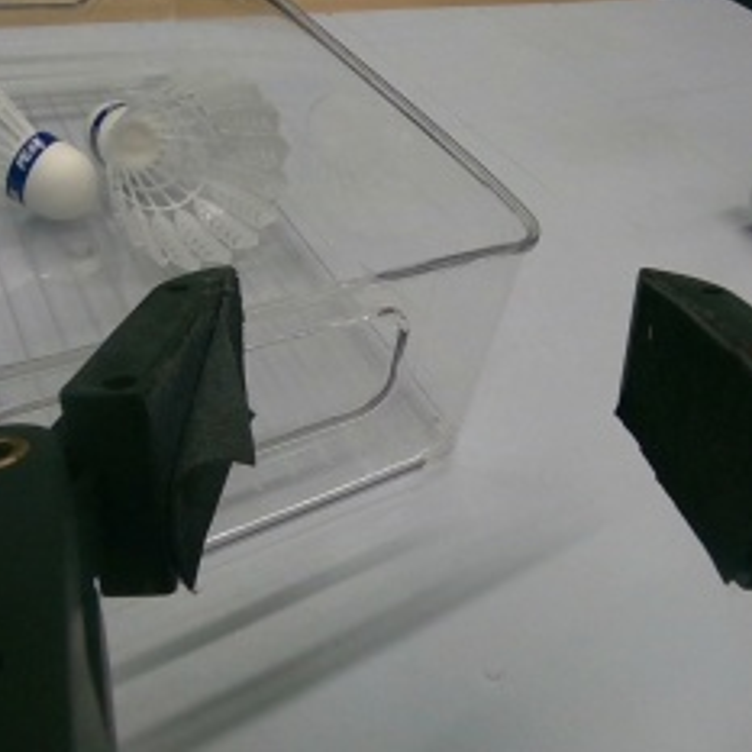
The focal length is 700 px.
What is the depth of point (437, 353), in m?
0.165
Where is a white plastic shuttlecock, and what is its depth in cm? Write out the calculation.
Pixel: (188, 146)
Endpoints: (110, 202), (283, 140)
Apparent size = sqrt((283 - 110)^2 + (202 - 140)^2) = 184 px
Real size: about 6.5 cm
Depth = focal length * real size / apparent size = 700 * 6.5 / 184 = 24.7 cm
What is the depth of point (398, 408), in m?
0.173
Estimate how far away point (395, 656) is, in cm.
16.0
